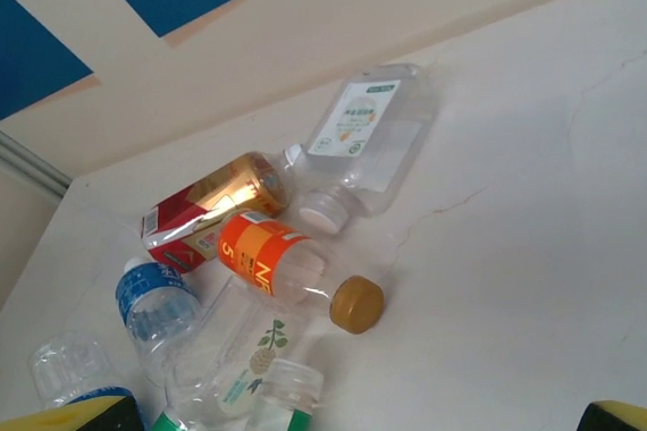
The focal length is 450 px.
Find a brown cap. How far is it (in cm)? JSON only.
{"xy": [358, 302], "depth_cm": 30.8}
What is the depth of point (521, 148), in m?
0.36
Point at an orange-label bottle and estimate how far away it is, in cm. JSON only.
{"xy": [254, 242], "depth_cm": 35.7}
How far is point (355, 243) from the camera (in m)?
0.39
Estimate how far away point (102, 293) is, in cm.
53.8
